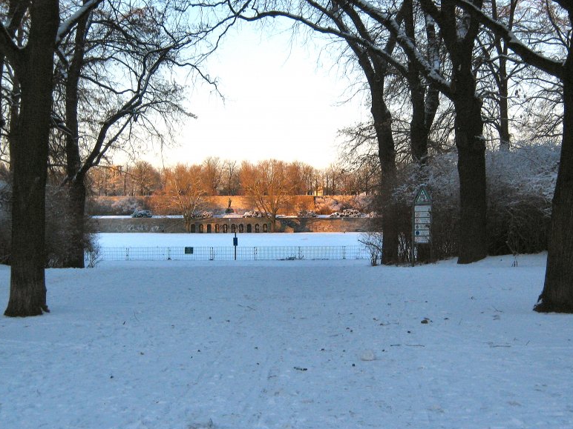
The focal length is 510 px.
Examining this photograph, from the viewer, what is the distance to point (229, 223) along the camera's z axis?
7443 centimetres

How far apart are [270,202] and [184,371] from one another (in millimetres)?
70961

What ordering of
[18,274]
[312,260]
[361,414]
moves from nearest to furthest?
[361,414]
[18,274]
[312,260]

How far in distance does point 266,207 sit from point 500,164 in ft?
200

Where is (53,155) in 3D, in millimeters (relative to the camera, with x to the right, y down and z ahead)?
(-8631, -2202, 18947)

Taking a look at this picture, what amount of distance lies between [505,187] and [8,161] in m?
19.2

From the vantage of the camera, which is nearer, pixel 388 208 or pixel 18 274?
pixel 18 274

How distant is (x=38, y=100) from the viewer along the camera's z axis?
8.38 meters

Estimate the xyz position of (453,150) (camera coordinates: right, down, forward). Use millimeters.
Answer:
(6608, -2559, 20134)

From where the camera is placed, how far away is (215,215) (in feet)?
262

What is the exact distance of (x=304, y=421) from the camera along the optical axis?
4.11 metres

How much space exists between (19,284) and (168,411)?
5.10 m

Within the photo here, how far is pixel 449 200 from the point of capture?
58.2 ft

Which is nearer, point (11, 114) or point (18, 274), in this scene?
point (18, 274)

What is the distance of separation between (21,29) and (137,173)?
2386 centimetres

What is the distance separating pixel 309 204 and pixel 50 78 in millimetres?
71718

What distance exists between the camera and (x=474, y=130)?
14.6m

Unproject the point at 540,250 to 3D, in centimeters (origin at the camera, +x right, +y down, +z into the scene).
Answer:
(800, 112, 1595)

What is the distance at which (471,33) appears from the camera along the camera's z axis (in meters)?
13.7

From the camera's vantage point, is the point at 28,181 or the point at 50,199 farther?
the point at 50,199

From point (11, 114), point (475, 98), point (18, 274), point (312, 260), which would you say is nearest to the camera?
point (18, 274)

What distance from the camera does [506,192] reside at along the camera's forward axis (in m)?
16.2

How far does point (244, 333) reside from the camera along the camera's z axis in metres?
7.22
